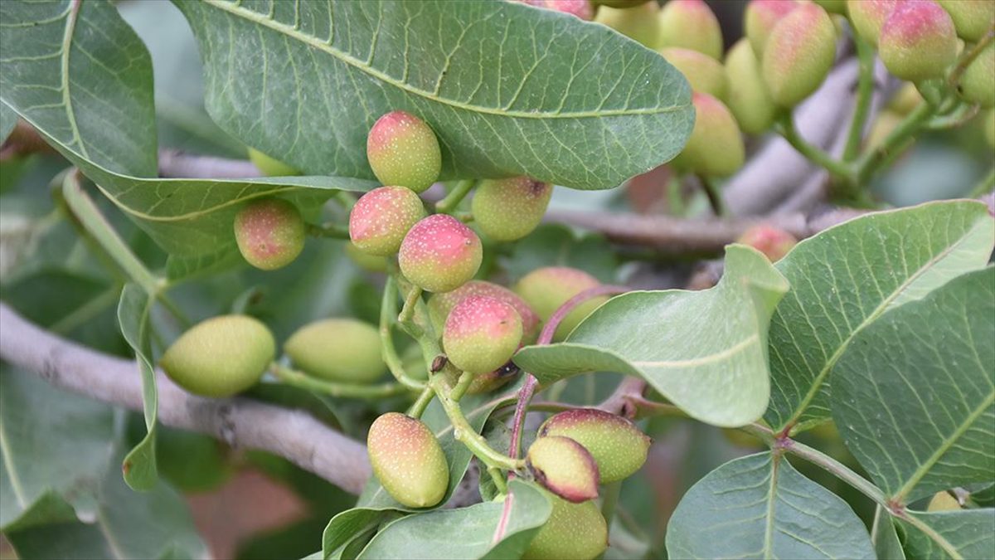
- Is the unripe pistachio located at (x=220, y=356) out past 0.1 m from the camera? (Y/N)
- Y.
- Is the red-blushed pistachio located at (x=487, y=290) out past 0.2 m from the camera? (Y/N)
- Y.
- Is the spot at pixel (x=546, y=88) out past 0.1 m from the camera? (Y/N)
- Y.
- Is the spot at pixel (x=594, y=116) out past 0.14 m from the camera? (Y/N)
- Y.
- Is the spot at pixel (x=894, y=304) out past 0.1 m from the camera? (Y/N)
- Y.
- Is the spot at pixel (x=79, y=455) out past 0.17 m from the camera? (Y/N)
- Y.
